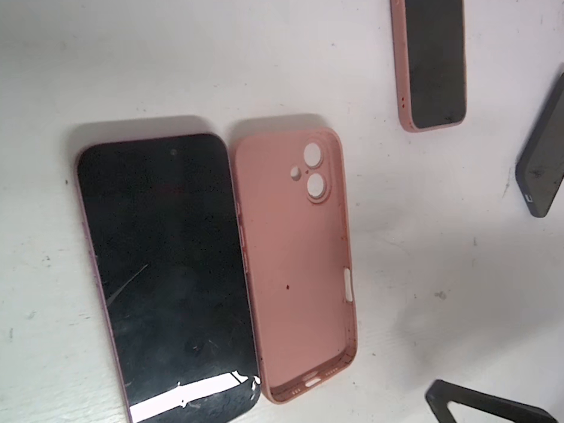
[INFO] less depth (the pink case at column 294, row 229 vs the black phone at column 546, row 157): pink case
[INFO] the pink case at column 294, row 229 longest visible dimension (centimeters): 15.4
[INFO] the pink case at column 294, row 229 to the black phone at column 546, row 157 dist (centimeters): 33.2
